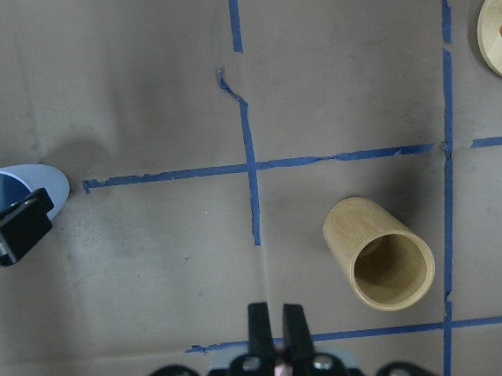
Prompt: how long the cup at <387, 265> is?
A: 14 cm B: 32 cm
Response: A

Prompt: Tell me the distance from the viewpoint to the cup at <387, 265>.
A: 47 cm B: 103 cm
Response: A

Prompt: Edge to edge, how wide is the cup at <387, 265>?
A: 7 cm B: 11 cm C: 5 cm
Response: A

